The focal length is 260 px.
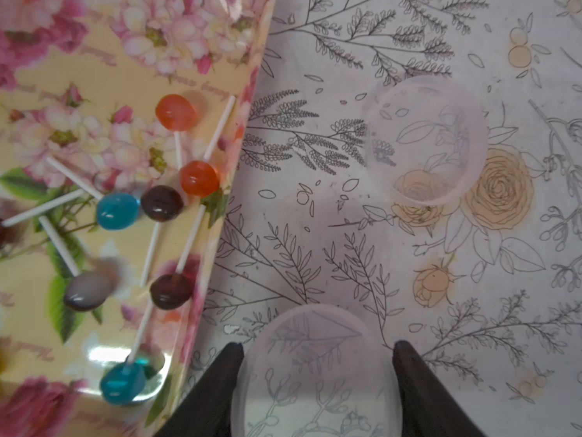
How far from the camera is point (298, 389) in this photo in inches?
4.86

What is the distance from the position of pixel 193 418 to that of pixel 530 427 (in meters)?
0.16

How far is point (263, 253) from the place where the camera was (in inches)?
4.86

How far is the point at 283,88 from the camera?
0.12 m

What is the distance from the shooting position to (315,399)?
0.12 m

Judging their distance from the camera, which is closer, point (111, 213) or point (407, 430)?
point (407, 430)

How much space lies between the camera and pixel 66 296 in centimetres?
10.7

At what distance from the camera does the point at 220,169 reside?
116 mm

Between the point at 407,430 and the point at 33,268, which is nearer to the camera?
the point at 407,430

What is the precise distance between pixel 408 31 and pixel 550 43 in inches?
3.06

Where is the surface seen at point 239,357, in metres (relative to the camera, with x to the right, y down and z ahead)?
(-0.017, 0.044, 0.093)

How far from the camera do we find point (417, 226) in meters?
0.12

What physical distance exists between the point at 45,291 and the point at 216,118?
9.8 centimetres

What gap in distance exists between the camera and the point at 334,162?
0.404 feet

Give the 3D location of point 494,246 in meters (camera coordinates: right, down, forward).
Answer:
(0.102, 0.013, 0.122)

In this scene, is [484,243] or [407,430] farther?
[484,243]

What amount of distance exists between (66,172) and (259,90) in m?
0.09
